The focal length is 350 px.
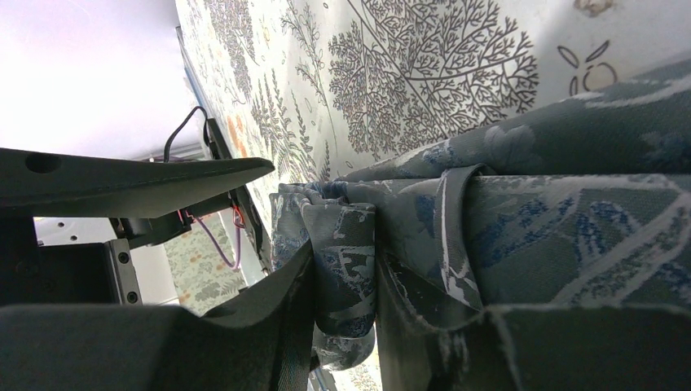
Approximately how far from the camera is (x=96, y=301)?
16.5 cm

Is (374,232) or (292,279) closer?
(292,279)

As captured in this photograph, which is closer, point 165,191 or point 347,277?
point 347,277

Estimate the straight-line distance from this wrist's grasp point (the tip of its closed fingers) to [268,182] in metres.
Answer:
0.181

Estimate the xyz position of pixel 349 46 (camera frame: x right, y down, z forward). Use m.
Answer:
(0.000, -0.055, 0.126)

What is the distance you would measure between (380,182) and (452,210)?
0.041m

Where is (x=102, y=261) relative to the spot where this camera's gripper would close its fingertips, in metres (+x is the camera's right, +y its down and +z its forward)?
(-0.118, 0.012, 0.019)

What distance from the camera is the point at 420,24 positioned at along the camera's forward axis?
92 mm

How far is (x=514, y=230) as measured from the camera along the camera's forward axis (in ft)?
0.222

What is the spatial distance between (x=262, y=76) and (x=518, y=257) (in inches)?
8.22

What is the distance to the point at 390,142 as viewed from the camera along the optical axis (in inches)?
4.82

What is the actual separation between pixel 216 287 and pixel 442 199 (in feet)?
6.842

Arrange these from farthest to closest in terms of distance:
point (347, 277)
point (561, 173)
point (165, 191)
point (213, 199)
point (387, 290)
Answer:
point (213, 199) > point (165, 191) > point (347, 277) > point (387, 290) > point (561, 173)

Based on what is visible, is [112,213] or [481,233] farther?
[112,213]

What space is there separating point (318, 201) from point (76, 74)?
2.112 ft

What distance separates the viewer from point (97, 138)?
2.192 feet

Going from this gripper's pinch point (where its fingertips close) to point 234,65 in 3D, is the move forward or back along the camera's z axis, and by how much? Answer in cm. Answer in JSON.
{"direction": "forward", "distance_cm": 14.5}

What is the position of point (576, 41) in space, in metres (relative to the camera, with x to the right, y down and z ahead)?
(0.040, -0.028, 0.061)

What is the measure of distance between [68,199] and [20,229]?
0.096ft

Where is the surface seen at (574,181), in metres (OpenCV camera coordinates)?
(0.037, -0.003, 0.057)

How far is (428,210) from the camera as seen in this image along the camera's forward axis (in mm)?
93

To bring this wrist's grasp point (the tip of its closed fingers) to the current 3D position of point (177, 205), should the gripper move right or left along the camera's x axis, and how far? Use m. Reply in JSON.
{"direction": "left", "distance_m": 0.078}

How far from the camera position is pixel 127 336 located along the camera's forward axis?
3.2cm

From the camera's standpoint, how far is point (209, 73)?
0.422 metres

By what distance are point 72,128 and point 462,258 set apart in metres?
0.774

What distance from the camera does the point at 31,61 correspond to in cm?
52.0

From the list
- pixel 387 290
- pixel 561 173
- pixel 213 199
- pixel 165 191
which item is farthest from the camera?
pixel 213 199
